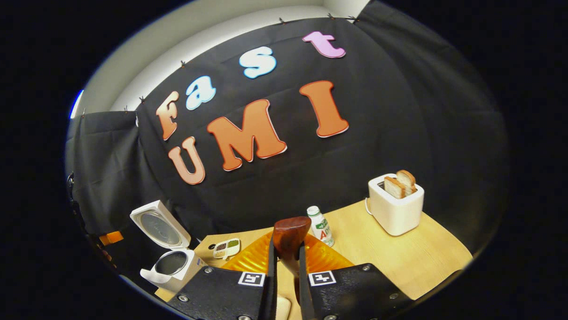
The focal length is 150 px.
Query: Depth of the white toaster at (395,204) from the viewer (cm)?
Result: That's 30.0 cm.
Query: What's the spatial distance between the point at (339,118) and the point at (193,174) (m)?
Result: Roughly 0.865 m.
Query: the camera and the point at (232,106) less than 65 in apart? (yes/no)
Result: yes
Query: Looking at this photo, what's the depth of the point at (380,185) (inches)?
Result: I'd say 17.3 in.
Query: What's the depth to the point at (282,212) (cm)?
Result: Around 77.9 cm.
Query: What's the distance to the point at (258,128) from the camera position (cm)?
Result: Its depth is about 69.6 cm.
